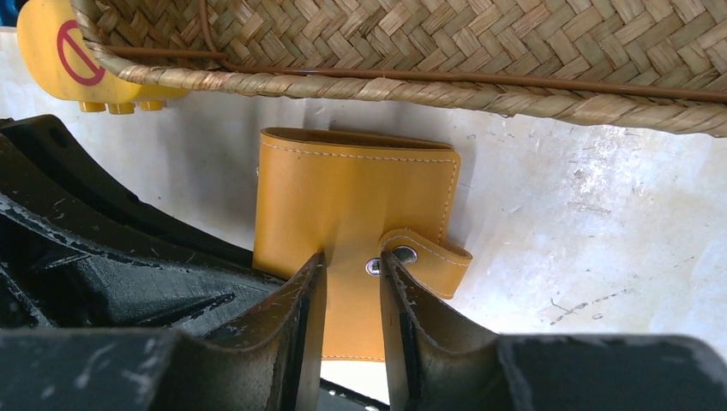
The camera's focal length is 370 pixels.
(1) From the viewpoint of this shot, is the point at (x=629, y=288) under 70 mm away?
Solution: nope
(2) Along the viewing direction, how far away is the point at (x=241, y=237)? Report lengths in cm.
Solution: Roughly 19.2 cm from the viewpoint.
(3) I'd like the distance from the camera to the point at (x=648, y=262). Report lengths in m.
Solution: Maybe 0.139 m.
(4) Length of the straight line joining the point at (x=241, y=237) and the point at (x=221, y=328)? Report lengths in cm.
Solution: roughly 12.3 cm
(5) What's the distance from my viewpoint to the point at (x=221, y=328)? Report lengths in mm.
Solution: 74 mm or so.
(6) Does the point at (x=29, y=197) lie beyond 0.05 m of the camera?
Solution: yep
